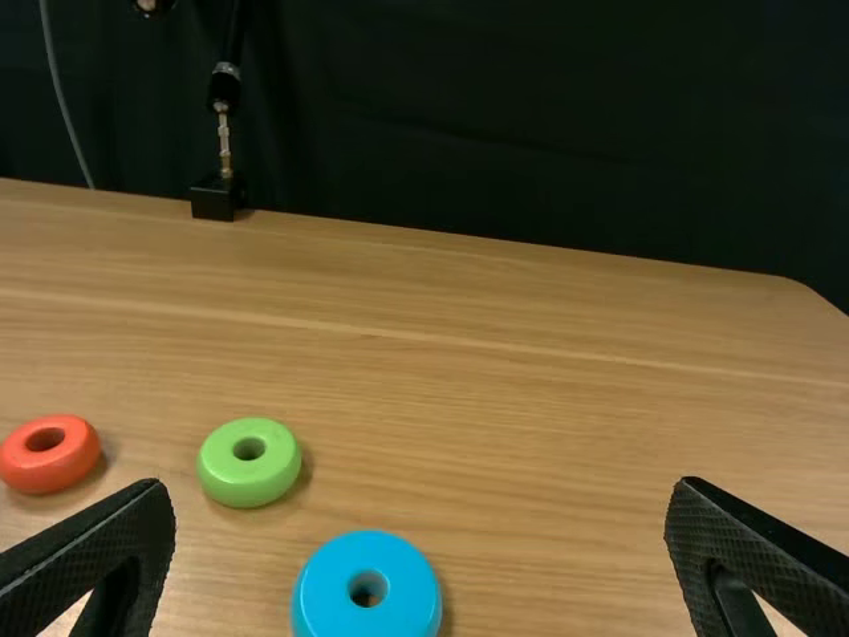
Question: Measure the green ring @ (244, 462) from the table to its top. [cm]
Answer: About 2.1 cm.

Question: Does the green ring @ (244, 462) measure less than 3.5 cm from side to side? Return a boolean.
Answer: False

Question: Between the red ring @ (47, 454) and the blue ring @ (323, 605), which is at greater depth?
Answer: The red ring.

